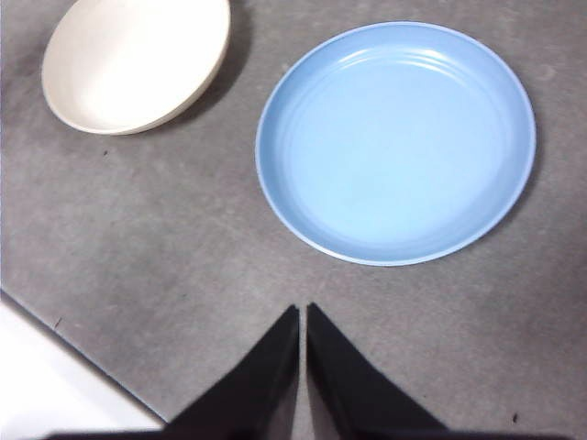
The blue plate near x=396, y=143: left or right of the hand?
right
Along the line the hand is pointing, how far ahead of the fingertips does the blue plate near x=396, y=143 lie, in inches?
about 8.6 in
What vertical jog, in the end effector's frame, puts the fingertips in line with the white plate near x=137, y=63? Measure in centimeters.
6.6 cm up
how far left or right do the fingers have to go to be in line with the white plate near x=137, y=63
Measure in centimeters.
16.3 cm left
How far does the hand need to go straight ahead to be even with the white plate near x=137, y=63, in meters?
about 0.338 m
